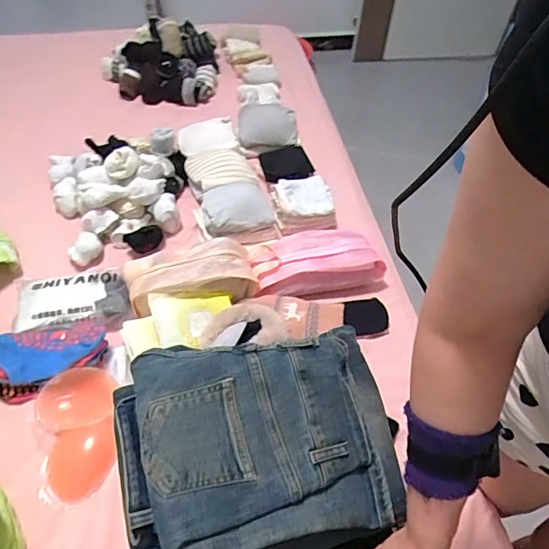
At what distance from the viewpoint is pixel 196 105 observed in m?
1.198

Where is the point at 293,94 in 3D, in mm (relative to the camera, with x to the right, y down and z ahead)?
(48, -470, 1231)

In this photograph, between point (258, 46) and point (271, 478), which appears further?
point (258, 46)

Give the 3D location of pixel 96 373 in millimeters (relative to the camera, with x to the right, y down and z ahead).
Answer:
(-285, 158, 756)

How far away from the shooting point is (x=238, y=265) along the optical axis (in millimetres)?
816

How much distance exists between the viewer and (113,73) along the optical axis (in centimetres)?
129.2

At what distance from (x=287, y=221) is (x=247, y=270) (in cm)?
16.9

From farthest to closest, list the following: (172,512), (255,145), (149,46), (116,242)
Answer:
(149,46)
(255,145)
(116,242)
(172,512)

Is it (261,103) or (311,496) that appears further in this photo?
(261,103)

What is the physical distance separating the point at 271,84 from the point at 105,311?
2.456ft

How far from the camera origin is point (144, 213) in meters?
0.960

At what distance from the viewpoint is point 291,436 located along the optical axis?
1.758 ft

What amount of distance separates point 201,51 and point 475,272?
1151 mm

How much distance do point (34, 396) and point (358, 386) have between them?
0.506 m

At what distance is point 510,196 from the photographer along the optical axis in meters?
0.282

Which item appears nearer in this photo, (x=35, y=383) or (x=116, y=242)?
(x=35, y=383)

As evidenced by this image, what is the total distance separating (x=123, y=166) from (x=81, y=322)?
34.5 cm

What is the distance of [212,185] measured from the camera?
95.6 cm

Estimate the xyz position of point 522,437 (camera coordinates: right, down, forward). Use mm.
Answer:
(278, 183, 529)

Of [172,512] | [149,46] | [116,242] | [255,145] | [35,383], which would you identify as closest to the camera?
[172,512]

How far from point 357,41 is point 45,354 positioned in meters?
1.968

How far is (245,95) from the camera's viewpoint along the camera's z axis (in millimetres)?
1187

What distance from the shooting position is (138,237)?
918 millimetres
